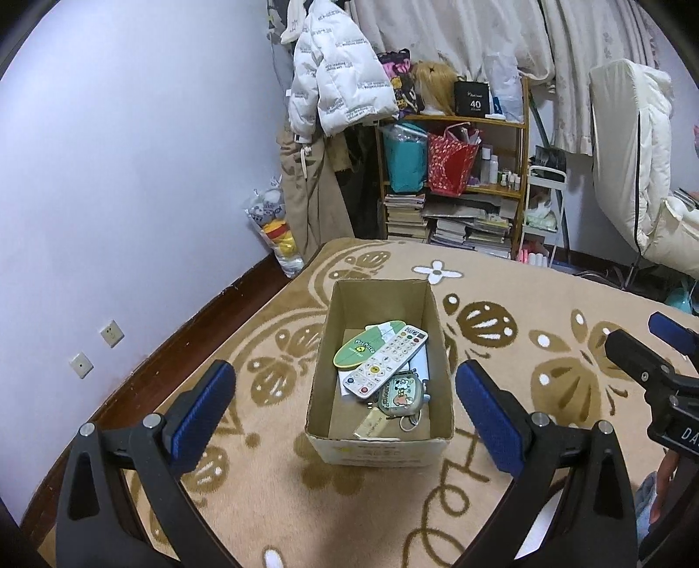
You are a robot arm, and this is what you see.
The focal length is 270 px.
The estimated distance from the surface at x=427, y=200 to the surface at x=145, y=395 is 1.601 meters.
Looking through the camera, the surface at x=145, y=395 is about 0.867 meters away.
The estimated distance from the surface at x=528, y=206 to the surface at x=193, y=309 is 1.628 meters.
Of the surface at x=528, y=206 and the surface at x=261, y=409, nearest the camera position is the surface at x=261, y=409.
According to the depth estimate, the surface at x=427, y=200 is 1.232 meters from the camera.
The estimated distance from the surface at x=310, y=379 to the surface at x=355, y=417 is 0.102 meters.
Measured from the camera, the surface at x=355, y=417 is 0.331 meters away.
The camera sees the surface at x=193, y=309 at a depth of 1.111 meters.
